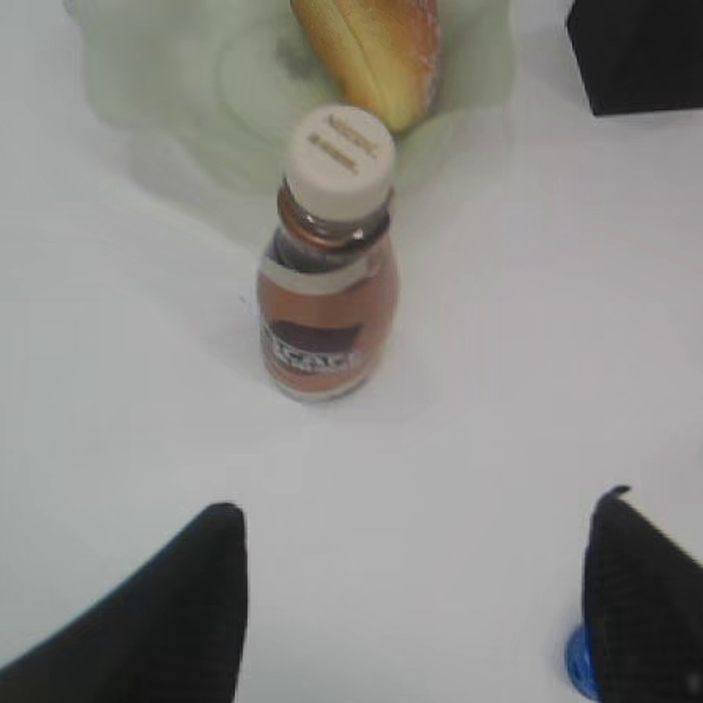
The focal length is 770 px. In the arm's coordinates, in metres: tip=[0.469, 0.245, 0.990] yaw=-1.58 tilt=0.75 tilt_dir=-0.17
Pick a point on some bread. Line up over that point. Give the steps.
Bread: pixel (379, 46)
Spot straight below the gripper: (331, 620)
Offset right in the image ≈ 0.011 m
Offset up in the image ≈ 0.264 m
Image right, in the arm's axes = (cos(yaw), sin(yaw)) = (cos(-1.58), sin(-1.58)) = (-0.009, -1.000)
Image up, in the arm's axes = (-sin(yaw), cos(yaw)) = (1.000, -0.009)
Move = offset right · image right + offset up · image up = 0.011 · (-0.009, -1.000) + 0.264 · (1.000, -0.009) = (0.264, -0.013) m
Target = tip + move = (0.469, 0.245) + (0.264, -0.013) = (0.733, 0.232) m
Length of the move = √(0.264² + (-0.013)²) = 0.264 m
Lined up before the move (within 0.02 m)? 0.264 ≥ 0.02, so no
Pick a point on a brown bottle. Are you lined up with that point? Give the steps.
Brown bottle: pixel (327, 271)
Spot straight below the gripper: (331, 620)
Offset right in the image ≈ -0.012 m
Offset up in the image ≈ 0.106 m
Image right, in the arm's axes = (cos(yaw), sin(yaw)) = (cos(-1.58), sin(-1.58)) = (-0.009, -1.000)
Image up, in the arm's axes = (-sin(yaw), cos(yaw)) = (1.000, -0.009)
Move = offset right · image right + offset up · image up = -0.012 · (-0.009, -1.000) + 0.106 · (1.000, -0.009) = (0.106, 0.011) m
Target = tip + move = (0.469, 0.245) + (0.106, 0.011) = (0.575, 0.256) m
Length of the move = √(0.106² + 0.011²) = 0.107 m
Lined up (within 0.02 m)? 0.107 ≥ 0.02, so no
